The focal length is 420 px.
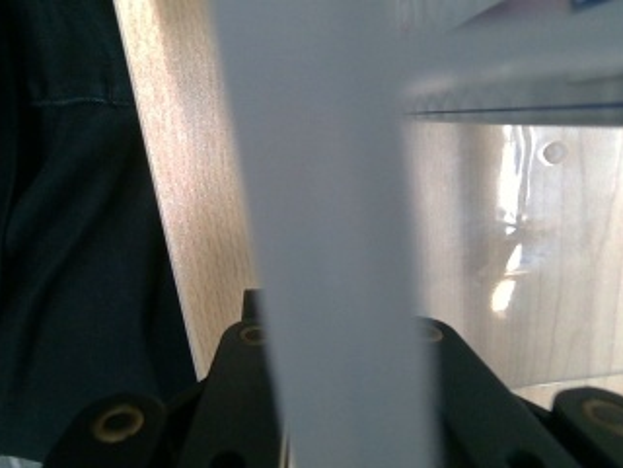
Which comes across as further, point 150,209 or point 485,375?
point 150,209

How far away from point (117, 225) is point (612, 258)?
169mm

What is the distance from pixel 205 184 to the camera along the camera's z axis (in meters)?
0.111

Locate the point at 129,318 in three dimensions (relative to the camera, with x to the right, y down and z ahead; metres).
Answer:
(-0.079, 0.037, 0.177)

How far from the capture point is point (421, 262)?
4.85 inches

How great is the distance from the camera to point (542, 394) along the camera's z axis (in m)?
0.139

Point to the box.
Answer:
[333, 223]

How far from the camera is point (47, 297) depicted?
0.167m

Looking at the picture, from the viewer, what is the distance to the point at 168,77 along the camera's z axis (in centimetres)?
10.3

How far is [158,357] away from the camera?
18.5 centimetres

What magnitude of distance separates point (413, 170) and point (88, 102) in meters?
0.119

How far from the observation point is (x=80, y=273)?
0.551 ft

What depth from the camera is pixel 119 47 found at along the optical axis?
14.6 cm

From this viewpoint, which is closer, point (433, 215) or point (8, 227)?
point (433, 215)

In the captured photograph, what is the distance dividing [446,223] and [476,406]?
0.233 feet

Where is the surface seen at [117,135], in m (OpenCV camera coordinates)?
(-0.074, -0.038, 0.155)

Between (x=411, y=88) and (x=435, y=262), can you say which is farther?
(x=435, y=262)
